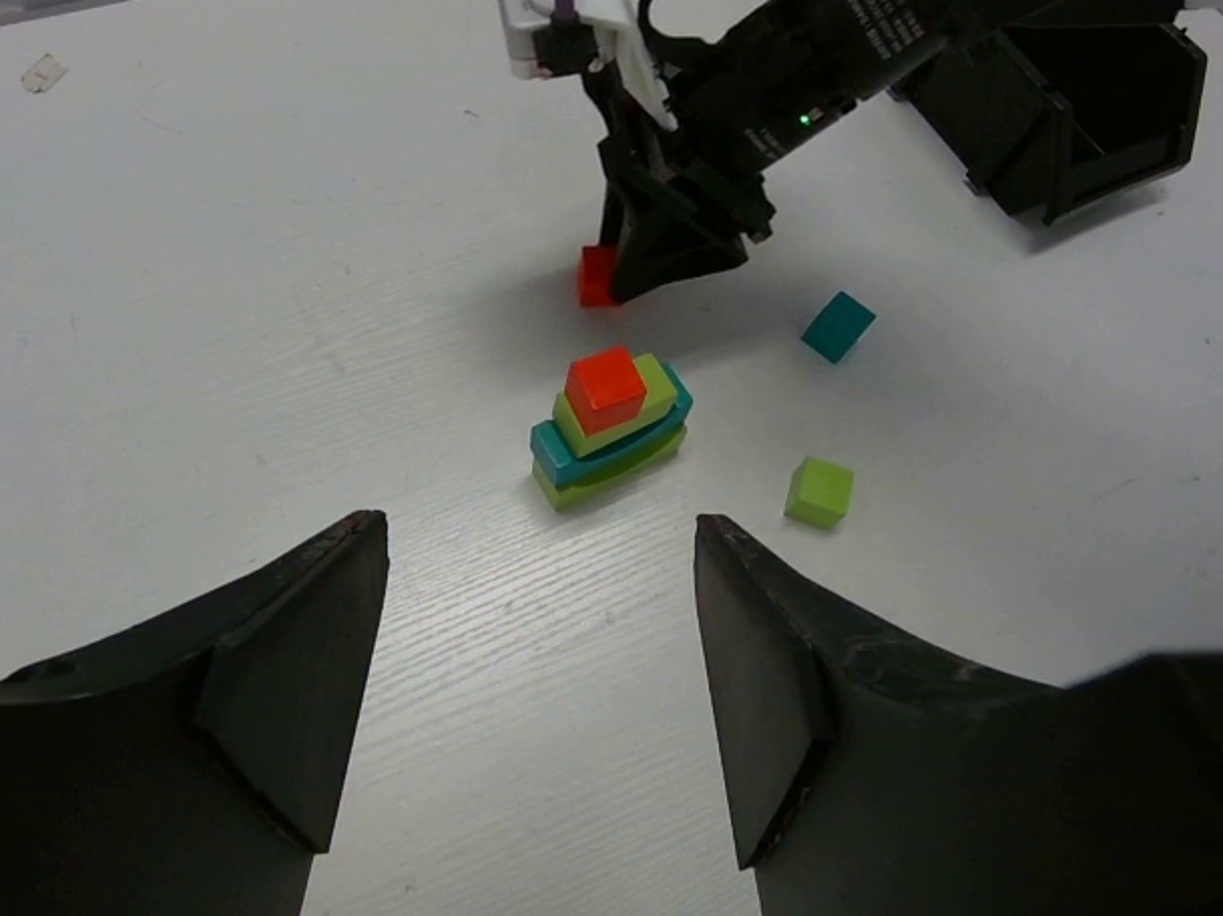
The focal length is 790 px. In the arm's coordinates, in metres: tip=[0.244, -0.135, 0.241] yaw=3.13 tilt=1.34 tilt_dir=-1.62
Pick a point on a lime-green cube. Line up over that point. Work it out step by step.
Lime-green cube: at (818, 495)
Spot straight below the gripper: (496, 702)
Offset right in the image ≈ 0.154 m
Offset up in the image ≈ 0.096 m
Image right, in the arm's axes = (cos(yaw), sin(yaw)) = (cos(3.13), sin(3.13)) = (-1.000, 0.012)
Image up, in the arm's axes = (-sin(yaw), cos(yaw)) = (-0.012, -1.000)
Move = offset right × image right + offset up × image up = 0.154 × (-1.000, 0.012) + 0.096 × (-0.012, -1.000) = (-0.155, -0.094) m
Goal = tip + move = (0.244, -0.135) + (-0.155, -0.094) = (0.089, -0.229) m
Length of the move = √((-0.155)² + (-0.094)²) = 0.181 m
Already lined up (within 0.02 m)? 0.181 ≥ 0.02, so no
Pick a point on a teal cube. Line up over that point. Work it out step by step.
Teal cube: at (842, 324)
Spot straight below the gripper: (496, 702)
Offset right in the image ≈ 0.180 m
Offset up in the image ≈ 0.196 m
Image right, in the arm's axes = (cos(yaw), sin(yaw)) = (cos(3.13), sin(3.13)) = (-1.000, 0.012)
Image up, in the arm's axes = (-sin(yaw), cos(yaw)) = (-0.012, -1.000)
Move = offset right × image right + offset up × image up = 0.180 × (-1.000, 0.012) + 0.196 × (-0.012, -1.000) = (-0.182, -0.194) m
Goal = tip + move = (0.244, -0.135) + (-0.182, -0.194) = (0.062, -0.329) m
Length of the move = √((-0.182)² + (-0.194)²) = 0.266 m
Already lined up (within 0.02 m)? 0.266 ≥ 0.02, so no
